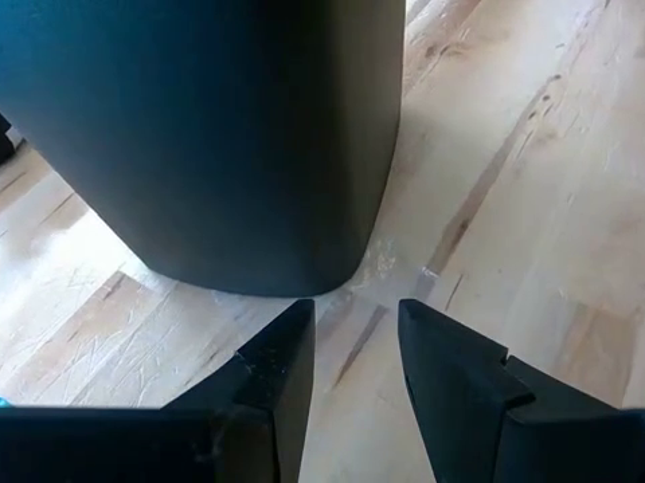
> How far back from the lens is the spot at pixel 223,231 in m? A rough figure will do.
0.19m
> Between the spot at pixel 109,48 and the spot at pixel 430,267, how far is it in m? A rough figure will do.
0.18m
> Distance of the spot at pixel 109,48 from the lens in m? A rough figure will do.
0.12m
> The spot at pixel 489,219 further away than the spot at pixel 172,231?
yes
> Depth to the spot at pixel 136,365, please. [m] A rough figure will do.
0.22m
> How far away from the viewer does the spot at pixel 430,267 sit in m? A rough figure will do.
0.23m
